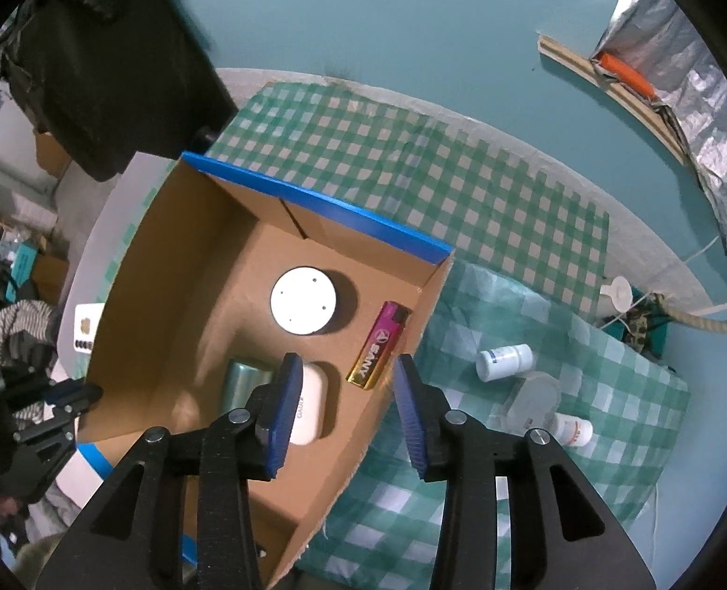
Based on this photo, what's the distance between the round grey puck-shaped speaker located at (x=304, y=299) and the green checked cloth located at (x=454, y=183)?
Answer: 0.548 m
Is the white KINYO case located at (x=308, y=404) in excess of 0.09 m from the lens? Return a boolean.
Answer: true
From the viewpoint of this shot, is the green checked cloth located at (x=454, y=183) under 0.8 m away? Return a boolean.
Answer: true
From this vantage point, how far off is pixel (x=113, y=388)?
Answer: 0.191 m
What is the Euclidean distance between the cardboard box located at (x=172, y=287) and the teal cylindrical tin located at (x=245, y=378)?
Answer: 0.121 m
Which is farther from the spot the photo was taken from, pixel (x=143, y=150) or the round grey puck-shaped speaker located at (x=304, y=299)?
Answer: pixel (x=143, y=150)
Estimate the camera's range to the cardboard box located at (x=172, y=287).
Answer: 0.242 m
Which is at less depth: the lighter located at (x=377, y=345) or pixel (x=150, y=168)?
Answer: the lighter located at (x=377, y=345)
